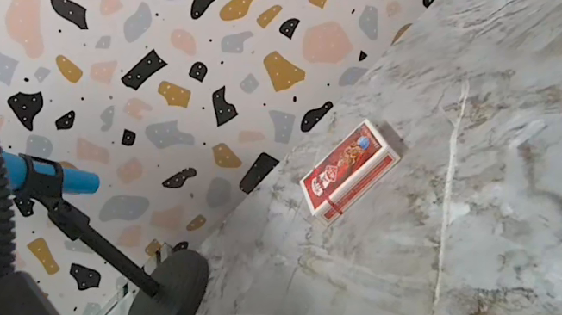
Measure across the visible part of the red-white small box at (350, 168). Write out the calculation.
Real span: about 8.9 cm
Opposite edges: (309, 207), (384, 138)
Span in the image = sqrt((384 - 309)^2 + (207 - 138)^2) = 102 px
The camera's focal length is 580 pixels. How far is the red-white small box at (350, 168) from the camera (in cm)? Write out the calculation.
Depth = focal length * real span / span in the image = 580 * 8.9 / 102 = 50.6 cm
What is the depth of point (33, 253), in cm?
71.7
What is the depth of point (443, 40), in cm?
58.6
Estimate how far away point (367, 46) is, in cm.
72.9
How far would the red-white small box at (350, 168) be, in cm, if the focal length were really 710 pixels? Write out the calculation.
Depth = focal length * real span / span in the image = 710 * 8.9 / 102 = 62.0 cm
